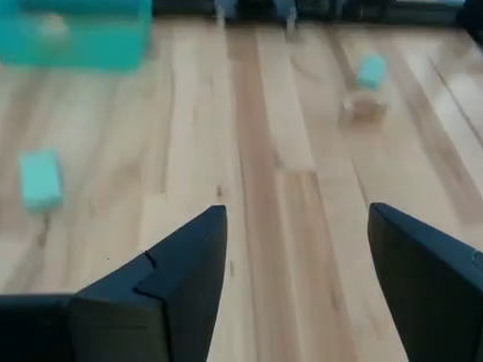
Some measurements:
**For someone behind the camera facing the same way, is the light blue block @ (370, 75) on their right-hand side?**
yes

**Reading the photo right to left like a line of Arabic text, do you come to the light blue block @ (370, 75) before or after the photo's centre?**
before

